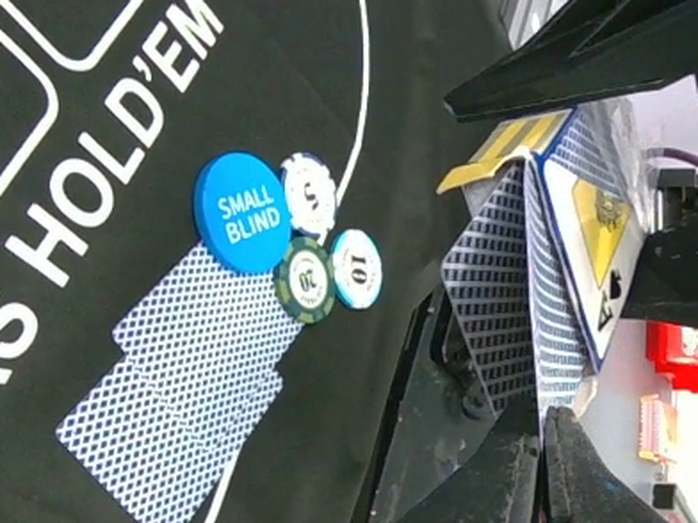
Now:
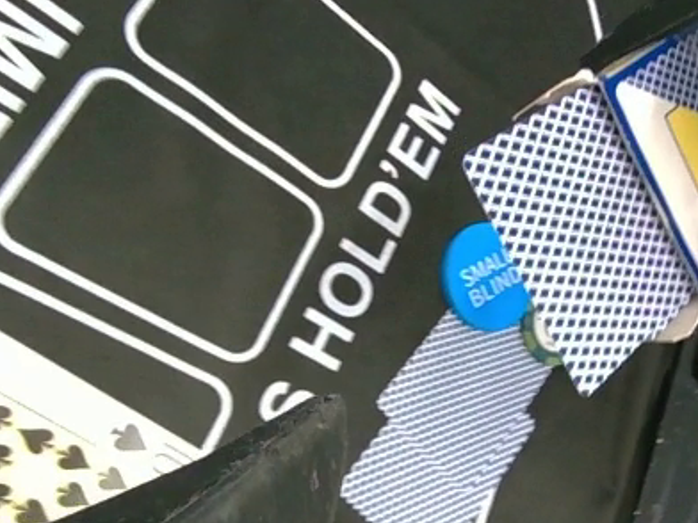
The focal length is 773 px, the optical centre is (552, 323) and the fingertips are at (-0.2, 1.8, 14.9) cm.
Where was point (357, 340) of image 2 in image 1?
[90, 255]
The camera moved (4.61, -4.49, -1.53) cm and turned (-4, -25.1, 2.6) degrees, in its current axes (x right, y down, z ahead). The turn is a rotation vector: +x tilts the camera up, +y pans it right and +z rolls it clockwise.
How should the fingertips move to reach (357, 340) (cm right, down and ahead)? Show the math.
In image 1: (90, 255)
Lens distortion: small
Corrected for the turn = (90, 255) rotated by (4, 25.1, -2.6) degrees = (469, 224)
Shift in y = 224 - 340 = -116 px
Pixels from centre = 224 - 323 = -99 px
Depth = (focal length * move down - pixels from centre * move ahead) / shift = (773 * (-4.49) - (-99) * (-1.53)) / (-116) = (-3470.77 - 151.47) / (-116) = -3622.24 / (-116) = 31.2 cm
Right of the camera = (x - centre x) * depth / focal length = (357 - 552) * 31.2 / 773 = -7.9 cm
Down from the camera = (y - centre y) * depth / focal length = (340 - 323) * 31.2 / 773 = 0.7 cm
From the fingertips = (right, down, depth) - fingertips = (-7.9, 0.7, 31.2) - (-0.2, 1.8, 14.9) = (-7.7, -1.1, 16.3) cm
If I closed now, would that point be between the fingertips? no
